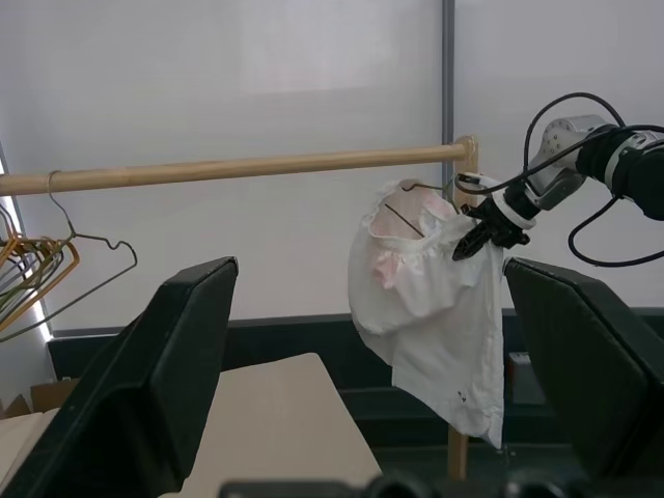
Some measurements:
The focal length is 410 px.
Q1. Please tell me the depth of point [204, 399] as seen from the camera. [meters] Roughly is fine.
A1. 0.08

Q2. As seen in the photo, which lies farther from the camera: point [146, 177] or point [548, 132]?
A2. point [146, 177]

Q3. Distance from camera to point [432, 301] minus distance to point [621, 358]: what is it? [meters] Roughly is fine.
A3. 0.53

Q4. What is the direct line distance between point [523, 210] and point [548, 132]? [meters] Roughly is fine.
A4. 0.09

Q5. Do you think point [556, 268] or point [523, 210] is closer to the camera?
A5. point [556, 268]

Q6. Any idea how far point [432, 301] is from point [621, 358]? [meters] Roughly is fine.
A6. 0.54

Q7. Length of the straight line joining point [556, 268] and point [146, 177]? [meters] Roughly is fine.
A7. 0.62

